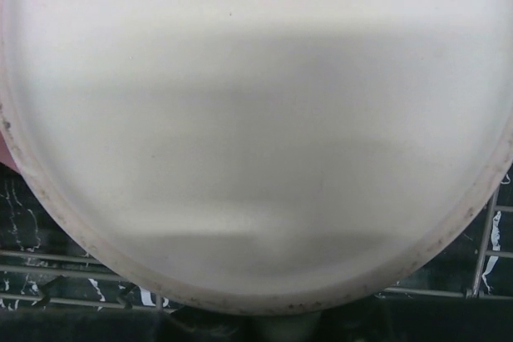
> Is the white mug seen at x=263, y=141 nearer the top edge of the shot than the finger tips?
yes
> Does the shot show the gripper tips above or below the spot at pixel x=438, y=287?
above
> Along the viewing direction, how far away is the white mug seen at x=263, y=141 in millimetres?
~70 mm
